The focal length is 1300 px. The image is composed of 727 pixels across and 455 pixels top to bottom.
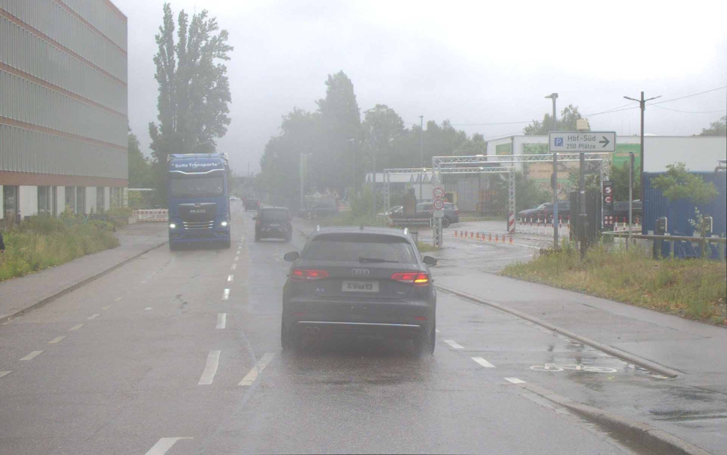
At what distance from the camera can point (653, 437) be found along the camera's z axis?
8689 mm

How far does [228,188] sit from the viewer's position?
5371cm

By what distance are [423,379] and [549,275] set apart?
17.0 meters

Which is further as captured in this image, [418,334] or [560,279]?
[560,279]

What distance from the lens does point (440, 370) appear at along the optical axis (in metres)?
13.3

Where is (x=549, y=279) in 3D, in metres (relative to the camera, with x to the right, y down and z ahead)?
(4.12, 1.22, 28.38)

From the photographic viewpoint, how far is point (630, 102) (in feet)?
100

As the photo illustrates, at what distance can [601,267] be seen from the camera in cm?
2874

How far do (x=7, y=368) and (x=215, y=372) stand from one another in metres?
2.41

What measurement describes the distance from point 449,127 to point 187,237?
24722 mm

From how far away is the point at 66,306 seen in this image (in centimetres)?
2282

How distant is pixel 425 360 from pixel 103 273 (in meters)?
21.0

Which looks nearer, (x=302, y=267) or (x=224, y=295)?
(x=302, y=267)

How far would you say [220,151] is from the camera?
5627 cm

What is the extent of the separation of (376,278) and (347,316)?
1.66ft

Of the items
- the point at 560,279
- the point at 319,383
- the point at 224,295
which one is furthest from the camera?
the point at 560,279

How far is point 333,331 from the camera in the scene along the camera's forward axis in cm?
1379

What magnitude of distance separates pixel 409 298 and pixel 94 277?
62.2 ft

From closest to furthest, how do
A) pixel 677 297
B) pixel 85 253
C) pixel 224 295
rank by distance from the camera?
pixel 677 297 < pixel 224 295 < pixel 85 253

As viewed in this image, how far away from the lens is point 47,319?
2004 cm

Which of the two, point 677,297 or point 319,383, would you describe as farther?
point 677,297

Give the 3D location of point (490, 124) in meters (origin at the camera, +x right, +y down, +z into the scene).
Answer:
(3.07, -2.32, 30.77)

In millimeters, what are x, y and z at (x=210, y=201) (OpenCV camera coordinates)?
(-6189, -895, 53461)
